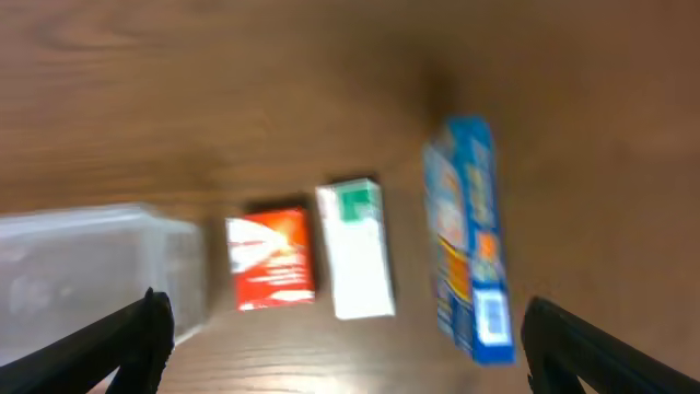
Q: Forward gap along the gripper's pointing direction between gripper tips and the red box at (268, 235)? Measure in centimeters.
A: About 20.7 cm.
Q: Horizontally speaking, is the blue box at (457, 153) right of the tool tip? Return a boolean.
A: True
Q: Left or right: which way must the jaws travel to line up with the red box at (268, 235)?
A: Left.
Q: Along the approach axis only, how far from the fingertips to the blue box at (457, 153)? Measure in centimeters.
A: About 17.0 cm.
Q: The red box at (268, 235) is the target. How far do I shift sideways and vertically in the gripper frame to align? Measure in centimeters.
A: 7.3 cm left, 9.7 cm down.
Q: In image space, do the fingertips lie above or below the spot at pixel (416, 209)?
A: Below.
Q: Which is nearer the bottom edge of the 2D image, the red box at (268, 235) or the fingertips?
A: The fingertips.
